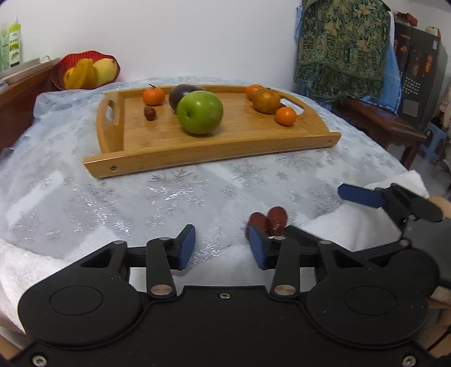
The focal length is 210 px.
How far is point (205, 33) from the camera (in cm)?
62.2
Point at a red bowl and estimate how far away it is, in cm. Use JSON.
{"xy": [68, 61], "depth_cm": 43.7}
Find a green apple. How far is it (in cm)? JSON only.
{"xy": [199, 110], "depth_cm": 24.4}
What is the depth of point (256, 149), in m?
0.265
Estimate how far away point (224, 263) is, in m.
0.153
